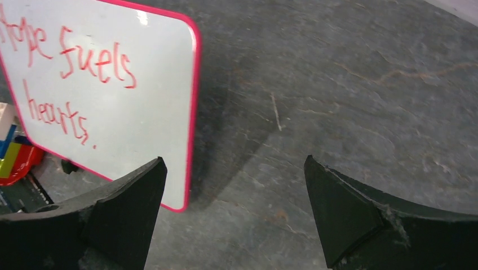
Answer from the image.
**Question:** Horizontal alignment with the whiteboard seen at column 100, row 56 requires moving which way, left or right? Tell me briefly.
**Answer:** That's left.

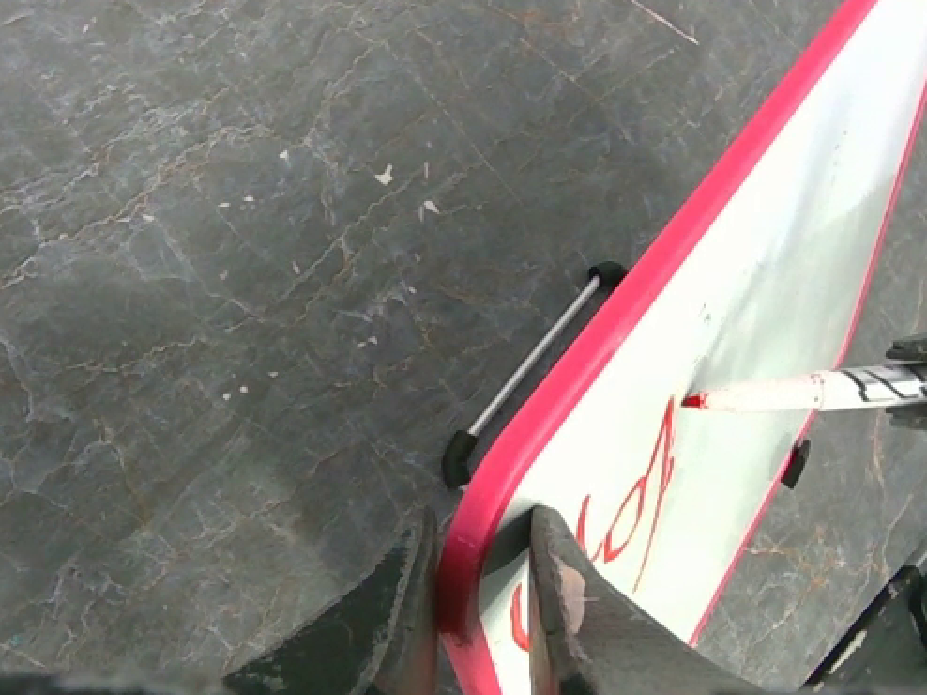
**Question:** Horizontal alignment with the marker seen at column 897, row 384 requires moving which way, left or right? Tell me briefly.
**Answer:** That's right.

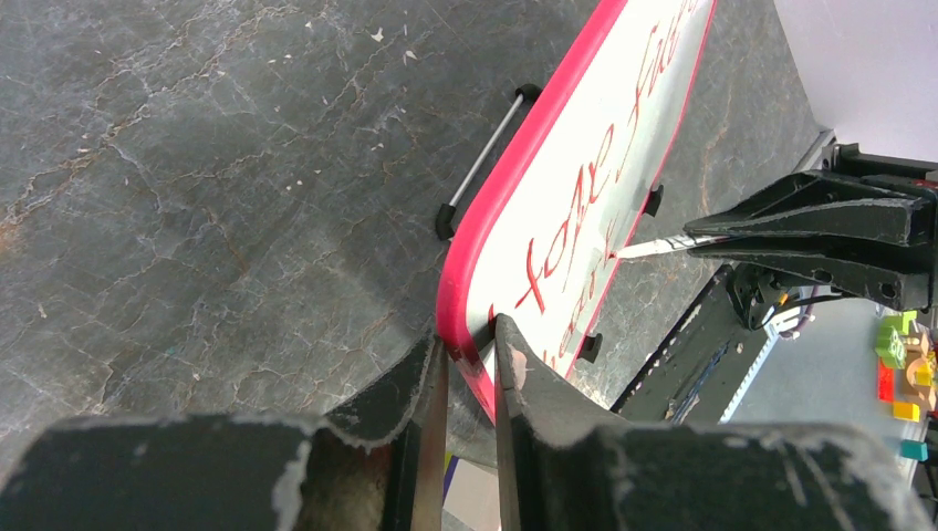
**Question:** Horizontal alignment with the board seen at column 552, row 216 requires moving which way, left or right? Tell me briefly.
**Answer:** That's right.

